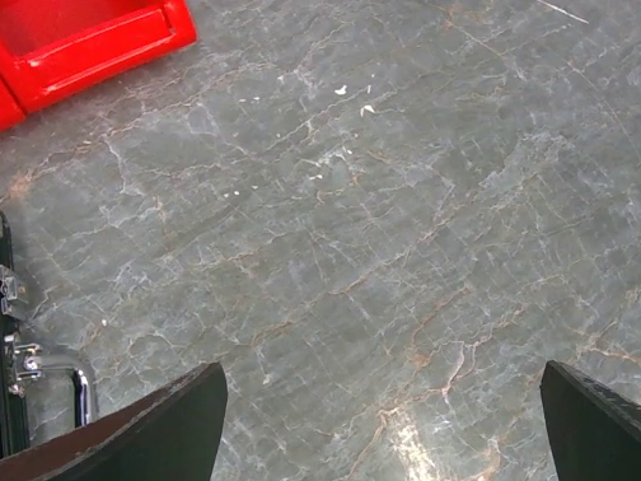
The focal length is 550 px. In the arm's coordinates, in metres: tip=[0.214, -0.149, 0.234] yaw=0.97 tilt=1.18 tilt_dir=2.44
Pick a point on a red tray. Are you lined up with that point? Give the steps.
Red tray: pixel (57, 43)
Where the gripper would land, going straight down: (305, 430)
Gap right in the image ≈ -0.165 m
Gap up in the image ≈ 0.225 m
Image right, in the arm's axes = (cos(yaw), sin(yaw)) = (cos(0.97), sin(0.97)) = (0.565, 0.825)
Image up, in the arm's axes = (-sin(yaw), cos(yaw)) = (-0.825, 0.565)
Move = gap right * image right + gap up * image up = -0.165 * (0.565, 0.825) + 0.225 * (-0.825, 0.565) = (-0.279, -0.009) m
Target = tip + move = (0.214, -0.149) + (-0.279, -0.009) = (-0.065, -0.158) m
Length of the move = sqrt((-0.279)^2 + (-0.009)^2) = 0.279 m
Lined up (within 0.02 m)? 0.279 >= 0.02, so no
